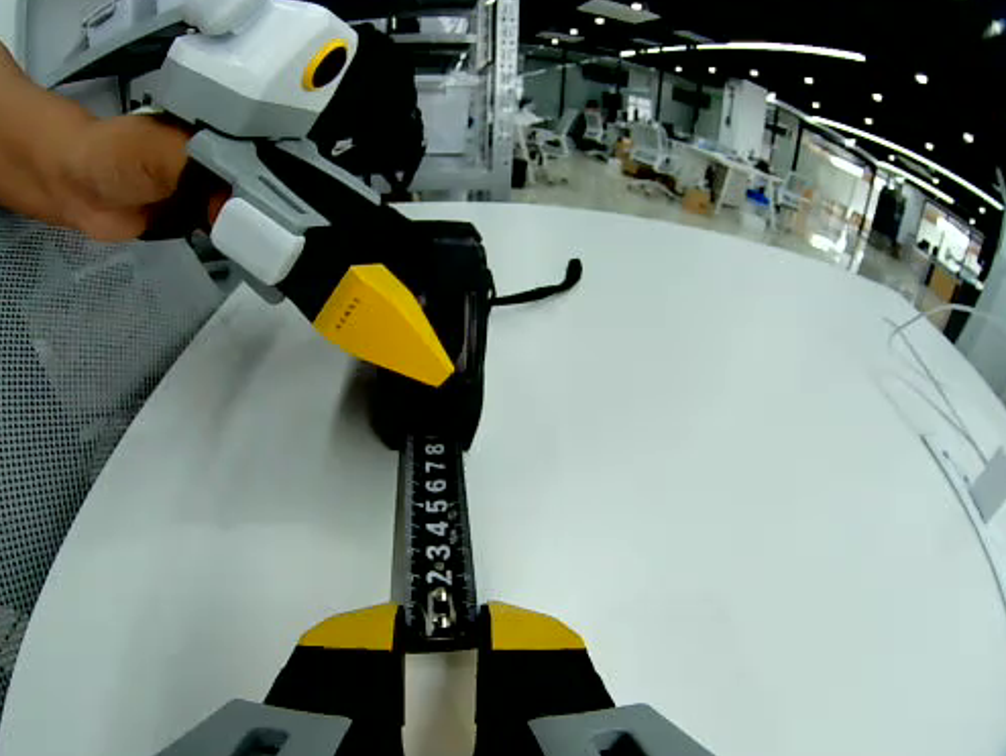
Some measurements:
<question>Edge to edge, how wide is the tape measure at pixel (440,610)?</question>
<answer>0.9 inches</answer>
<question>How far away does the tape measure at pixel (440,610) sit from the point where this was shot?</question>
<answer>4.6 inches</answer>
